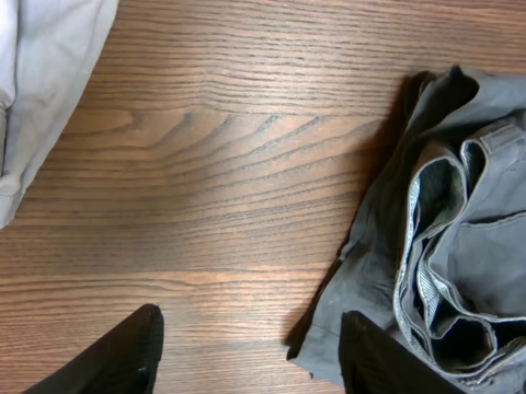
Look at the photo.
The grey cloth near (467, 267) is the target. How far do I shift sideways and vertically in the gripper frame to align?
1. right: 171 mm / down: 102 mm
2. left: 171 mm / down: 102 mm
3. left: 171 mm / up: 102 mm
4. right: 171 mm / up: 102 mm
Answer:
1
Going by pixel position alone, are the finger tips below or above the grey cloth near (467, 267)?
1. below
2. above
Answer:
1
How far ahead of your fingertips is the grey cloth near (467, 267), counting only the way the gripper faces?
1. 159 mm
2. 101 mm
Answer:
1
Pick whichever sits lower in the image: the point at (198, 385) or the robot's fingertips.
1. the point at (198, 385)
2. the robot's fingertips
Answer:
1
